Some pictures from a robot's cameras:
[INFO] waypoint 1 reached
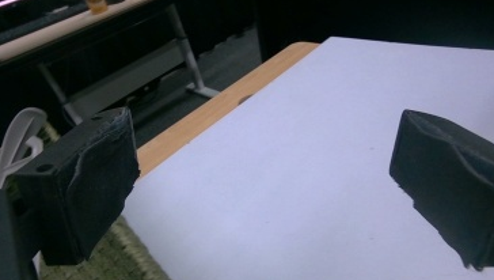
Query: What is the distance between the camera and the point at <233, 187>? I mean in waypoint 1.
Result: 35.9 cm.
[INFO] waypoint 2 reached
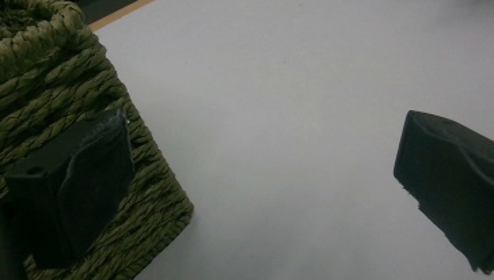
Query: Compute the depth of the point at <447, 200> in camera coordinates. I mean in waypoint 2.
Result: 7.3 cm.
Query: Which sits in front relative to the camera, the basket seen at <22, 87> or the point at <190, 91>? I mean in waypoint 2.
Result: The basket seen at <22, 87>.
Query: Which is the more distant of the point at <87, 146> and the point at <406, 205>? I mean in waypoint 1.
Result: The point at <406, 205>.
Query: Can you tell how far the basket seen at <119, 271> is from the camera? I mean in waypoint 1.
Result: 29.5 cm.
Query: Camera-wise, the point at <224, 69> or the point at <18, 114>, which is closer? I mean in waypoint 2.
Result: The point at <18, 114>.
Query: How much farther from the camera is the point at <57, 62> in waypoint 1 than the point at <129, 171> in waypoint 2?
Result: 131.4 cm.
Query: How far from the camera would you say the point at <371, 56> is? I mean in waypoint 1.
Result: 53.3 cm.
